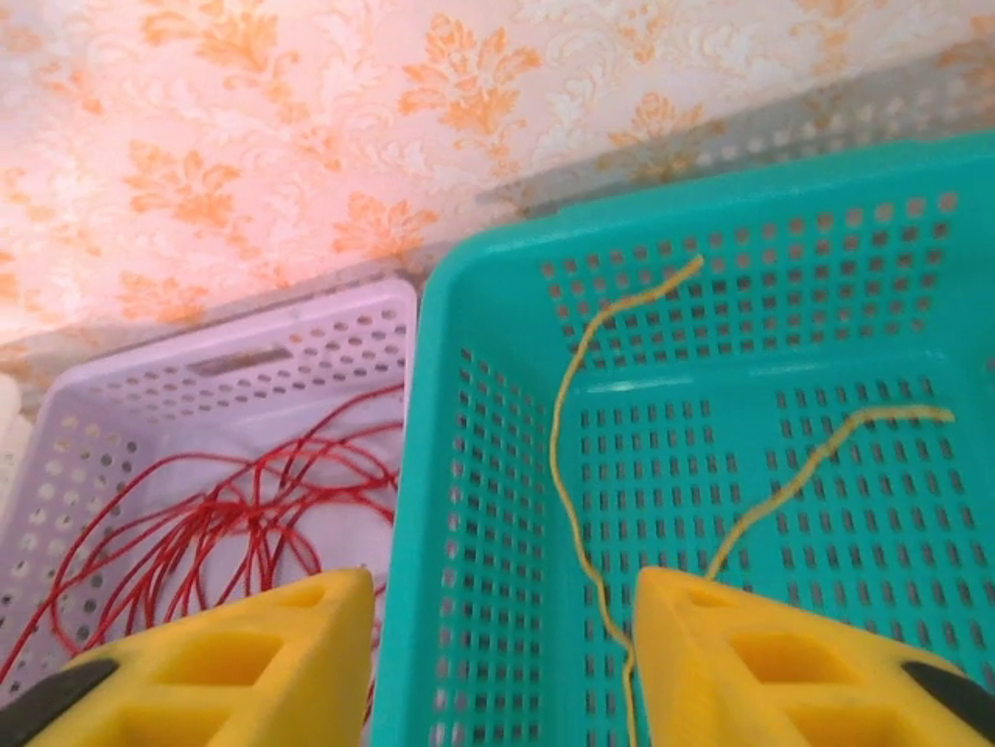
> from the fingertips, is the teal basket located at (841, 296) under 19cm away
(yes/no)
No
